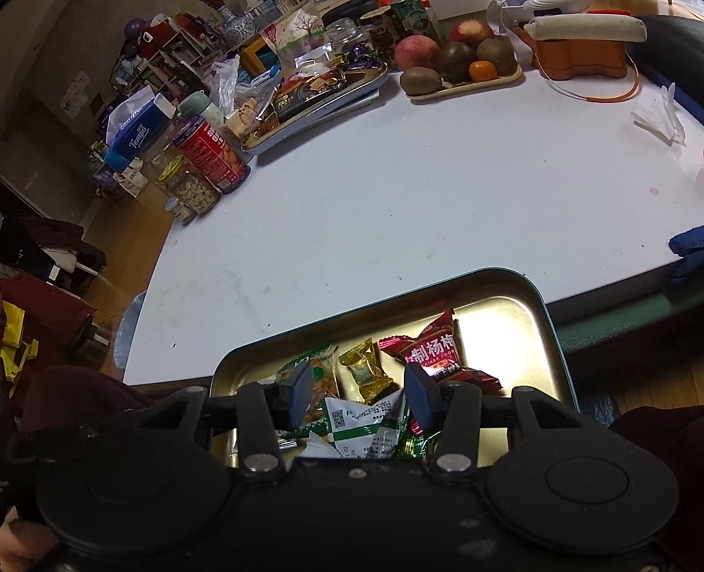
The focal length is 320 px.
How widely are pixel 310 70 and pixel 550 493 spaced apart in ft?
2.146

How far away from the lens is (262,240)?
44.2cm

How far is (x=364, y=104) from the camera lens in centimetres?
50.5

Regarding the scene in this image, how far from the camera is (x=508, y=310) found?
0.228 m

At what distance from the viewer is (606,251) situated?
0.715 feet

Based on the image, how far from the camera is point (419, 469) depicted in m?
0.055

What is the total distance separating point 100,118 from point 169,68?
916 mm

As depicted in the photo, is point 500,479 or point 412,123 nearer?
point 500,479

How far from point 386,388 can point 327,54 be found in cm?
60.1

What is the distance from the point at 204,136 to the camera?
19.21 inches

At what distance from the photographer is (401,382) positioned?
0.811 feet

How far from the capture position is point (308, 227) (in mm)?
408

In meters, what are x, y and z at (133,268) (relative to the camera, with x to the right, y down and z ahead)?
(-1.372, -0.116, 1.656)

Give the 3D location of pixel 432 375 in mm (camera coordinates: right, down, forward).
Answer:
(46, 56, 201)

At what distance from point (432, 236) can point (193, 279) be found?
390mm

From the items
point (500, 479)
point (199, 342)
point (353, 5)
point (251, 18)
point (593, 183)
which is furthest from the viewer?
point (251, 18)

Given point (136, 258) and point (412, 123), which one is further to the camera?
point (136, 258)

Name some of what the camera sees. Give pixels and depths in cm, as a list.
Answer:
- gold tin tray [540, 309]: 20.0 cm
- white table [418, 198]: 34.5 cm
